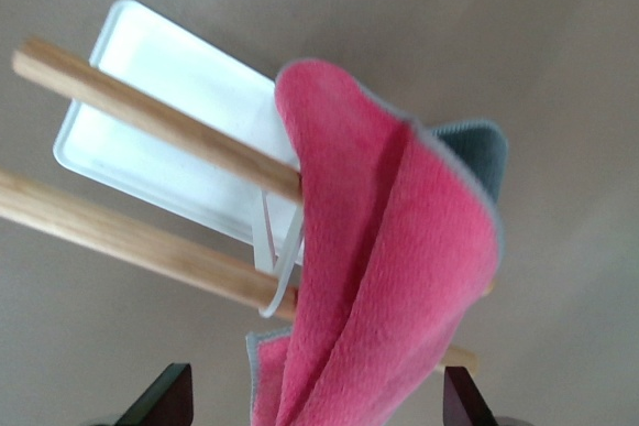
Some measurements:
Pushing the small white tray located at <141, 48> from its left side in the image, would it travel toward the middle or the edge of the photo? the middle
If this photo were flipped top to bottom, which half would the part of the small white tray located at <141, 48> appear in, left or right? left
